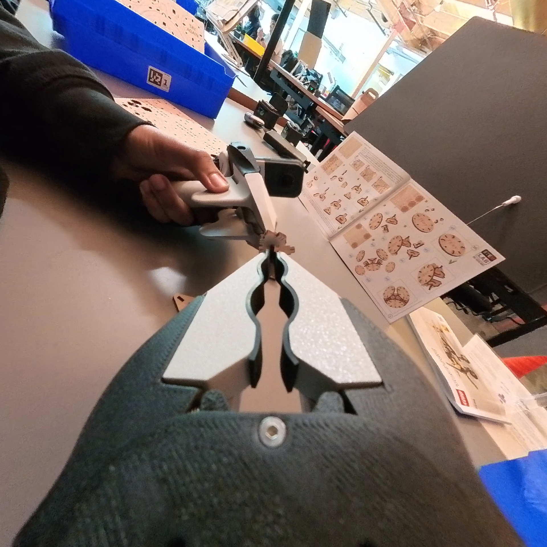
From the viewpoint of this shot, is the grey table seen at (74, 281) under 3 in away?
Nope.
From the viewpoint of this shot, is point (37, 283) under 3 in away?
Nope.
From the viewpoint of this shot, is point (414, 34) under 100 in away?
Nope.
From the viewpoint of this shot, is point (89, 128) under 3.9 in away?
Nope.
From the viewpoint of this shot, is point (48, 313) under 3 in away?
Nope.
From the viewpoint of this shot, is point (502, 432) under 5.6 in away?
Nope.
